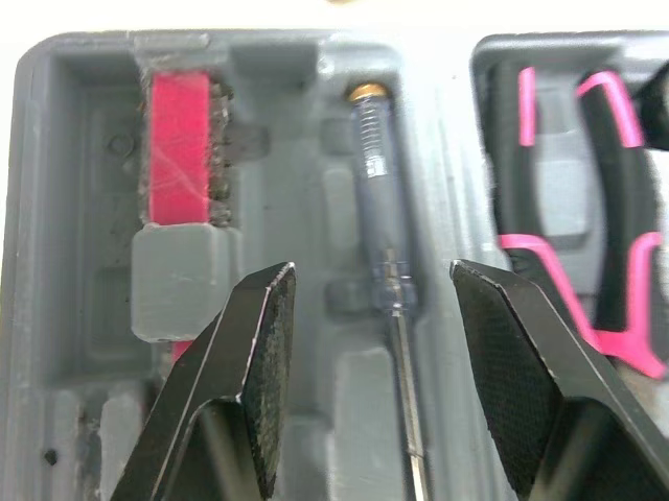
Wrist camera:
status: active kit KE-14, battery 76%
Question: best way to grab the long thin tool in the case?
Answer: Grip it across the thicker handle.

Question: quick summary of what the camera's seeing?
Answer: A gripper is over a grey moulded tool case holding a slim driver-like tool, a pinkish-red strip and a black and pink handled tool.

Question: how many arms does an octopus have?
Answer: An octopus has eight arms.

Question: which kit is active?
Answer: KE-14

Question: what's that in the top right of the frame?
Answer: It's a hand tool with black and pink handles.

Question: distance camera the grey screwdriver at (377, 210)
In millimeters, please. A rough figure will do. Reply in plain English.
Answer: The estimated depth of the grey screwdriver at (377, 210) from the camera is 126 millimeters.

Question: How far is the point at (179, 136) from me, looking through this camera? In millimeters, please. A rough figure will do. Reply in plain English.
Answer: The camera is separated from the point at (179, 136) by 124 millimeters.

